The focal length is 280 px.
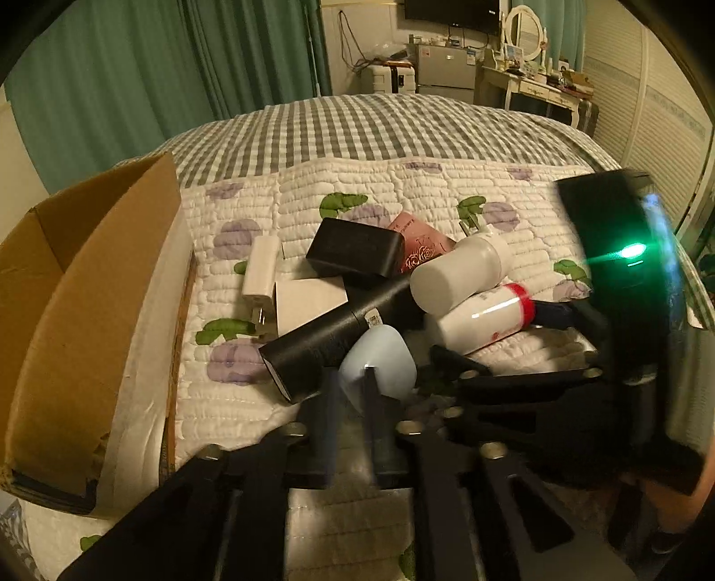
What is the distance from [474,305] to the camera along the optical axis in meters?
0.162

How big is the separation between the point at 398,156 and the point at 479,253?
181mm

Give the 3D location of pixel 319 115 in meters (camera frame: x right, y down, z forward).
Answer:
(-0.040, -0.281, 0.333)

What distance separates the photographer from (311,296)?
189 mm

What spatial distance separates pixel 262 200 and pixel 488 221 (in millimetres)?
224

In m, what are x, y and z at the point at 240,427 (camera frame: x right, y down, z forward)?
(-0.059, 0.067, 0.133)

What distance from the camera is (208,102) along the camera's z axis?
4.651 feet

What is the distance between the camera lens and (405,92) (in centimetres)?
125.7

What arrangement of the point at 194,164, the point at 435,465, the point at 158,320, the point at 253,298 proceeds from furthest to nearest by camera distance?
1. the point at 194,164
2. the point at 253,298
3. the point at 158,320
4. the point at 435,465

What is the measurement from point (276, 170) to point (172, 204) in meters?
0.151

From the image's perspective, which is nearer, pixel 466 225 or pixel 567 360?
pixel 567 360

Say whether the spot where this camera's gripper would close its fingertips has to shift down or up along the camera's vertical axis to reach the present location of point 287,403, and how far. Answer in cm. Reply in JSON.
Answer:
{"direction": "down", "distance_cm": 2.2}

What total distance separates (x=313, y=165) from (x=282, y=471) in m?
0.280

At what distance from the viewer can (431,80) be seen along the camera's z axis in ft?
3.917

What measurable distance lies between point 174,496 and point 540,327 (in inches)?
8.87

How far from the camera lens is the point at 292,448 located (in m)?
0.074

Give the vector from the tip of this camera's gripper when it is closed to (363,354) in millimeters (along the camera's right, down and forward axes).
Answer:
(8, -11, 7)

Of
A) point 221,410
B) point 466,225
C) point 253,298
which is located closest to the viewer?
point 221,410

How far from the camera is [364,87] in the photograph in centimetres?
138.5

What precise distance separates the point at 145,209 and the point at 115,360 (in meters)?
0.083

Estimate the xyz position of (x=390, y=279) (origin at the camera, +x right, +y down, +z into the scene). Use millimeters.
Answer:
(29, -18, 182)

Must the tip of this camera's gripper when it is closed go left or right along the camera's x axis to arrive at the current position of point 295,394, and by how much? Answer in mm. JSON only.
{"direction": "left", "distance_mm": 28}

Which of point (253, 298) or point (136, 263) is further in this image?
point (253, 298)

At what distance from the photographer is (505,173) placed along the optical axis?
0.893 ft

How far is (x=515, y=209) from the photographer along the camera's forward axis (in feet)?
0.793

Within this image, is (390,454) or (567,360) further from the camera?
(567,360)

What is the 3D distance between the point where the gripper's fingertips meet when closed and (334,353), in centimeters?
2.3
